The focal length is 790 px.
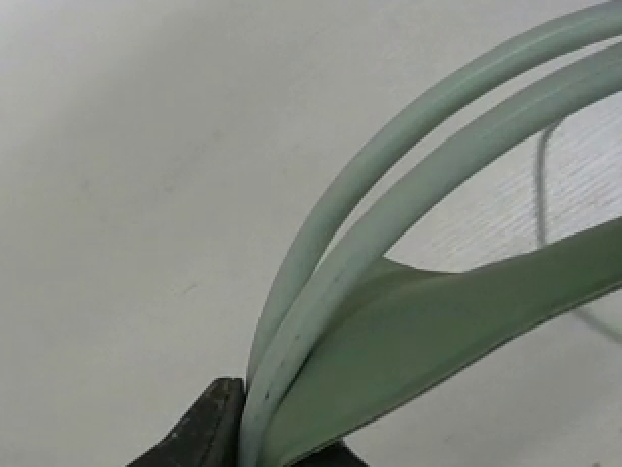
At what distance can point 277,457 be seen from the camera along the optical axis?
0.10 m

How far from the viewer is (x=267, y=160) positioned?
0.50 meters

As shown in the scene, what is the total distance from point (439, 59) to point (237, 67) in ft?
0.42

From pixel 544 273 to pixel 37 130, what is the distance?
0.48m

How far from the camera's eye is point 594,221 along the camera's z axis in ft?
1.48

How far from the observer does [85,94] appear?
20.96 inches

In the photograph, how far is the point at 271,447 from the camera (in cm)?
10.7

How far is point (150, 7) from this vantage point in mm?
540

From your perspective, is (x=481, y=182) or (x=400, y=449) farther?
(x=481, y=182)

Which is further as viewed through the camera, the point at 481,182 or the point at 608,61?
the point at 481,182

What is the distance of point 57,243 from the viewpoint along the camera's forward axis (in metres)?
0.51

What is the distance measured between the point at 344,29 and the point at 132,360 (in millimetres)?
245

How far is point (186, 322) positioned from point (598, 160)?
0.26 m

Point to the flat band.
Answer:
(465, 322)

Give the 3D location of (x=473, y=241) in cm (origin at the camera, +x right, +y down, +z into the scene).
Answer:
(9.4, 0.5, 46.0)

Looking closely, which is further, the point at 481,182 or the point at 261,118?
the point at 261,118

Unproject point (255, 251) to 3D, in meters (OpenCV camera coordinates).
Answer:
(-0.034, 0.012, 0.482)

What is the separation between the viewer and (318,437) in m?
0.10
